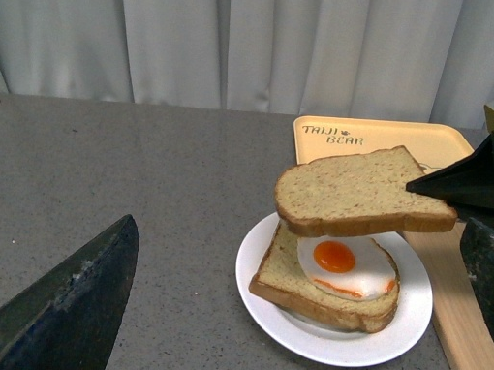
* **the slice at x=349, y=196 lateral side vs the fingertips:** right
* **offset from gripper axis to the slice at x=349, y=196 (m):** right 0.066 / down 0.126
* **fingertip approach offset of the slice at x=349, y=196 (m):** 0.192
